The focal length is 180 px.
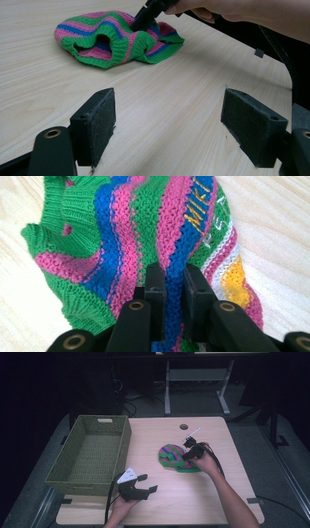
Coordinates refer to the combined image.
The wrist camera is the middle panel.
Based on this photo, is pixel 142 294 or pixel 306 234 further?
pixel 306 234

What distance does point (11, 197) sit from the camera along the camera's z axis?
0.503 ft

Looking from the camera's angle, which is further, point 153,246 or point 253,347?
point 153,246

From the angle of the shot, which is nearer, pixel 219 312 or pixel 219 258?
pixel 219 312

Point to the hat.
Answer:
(113, 238)

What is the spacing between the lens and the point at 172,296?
0.086 metres

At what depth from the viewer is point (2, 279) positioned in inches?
5.54

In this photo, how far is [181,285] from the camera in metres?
0.087

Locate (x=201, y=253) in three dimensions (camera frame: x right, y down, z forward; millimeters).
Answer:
(25, -5, 97)

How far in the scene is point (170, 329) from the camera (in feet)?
0.279

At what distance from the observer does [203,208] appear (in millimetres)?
88

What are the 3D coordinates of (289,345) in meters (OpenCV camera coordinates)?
(0.039, 0.023, 0.053)

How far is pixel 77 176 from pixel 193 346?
0.120m

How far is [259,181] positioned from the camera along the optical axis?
139 mm

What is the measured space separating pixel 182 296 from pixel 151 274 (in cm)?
1.9

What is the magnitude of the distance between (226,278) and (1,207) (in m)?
0.187

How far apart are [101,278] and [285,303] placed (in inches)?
4.76

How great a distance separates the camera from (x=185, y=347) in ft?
0.279
